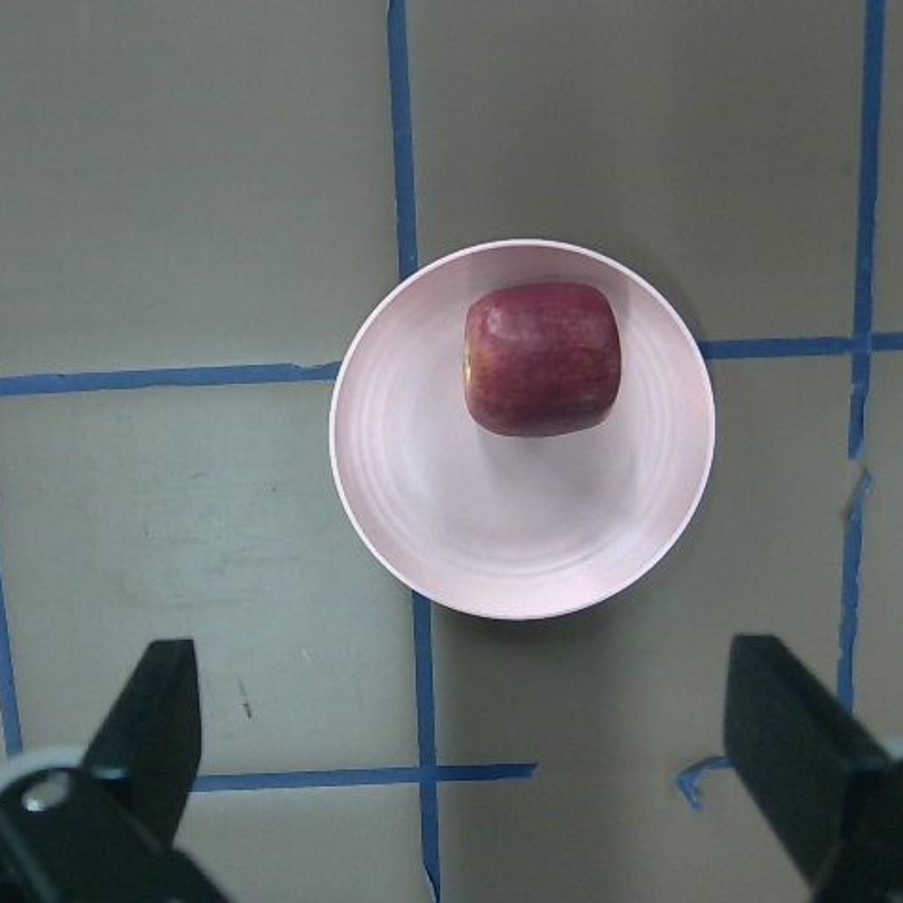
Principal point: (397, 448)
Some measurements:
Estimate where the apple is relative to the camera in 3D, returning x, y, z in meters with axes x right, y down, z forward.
(0.063, -0.046, 0.385)
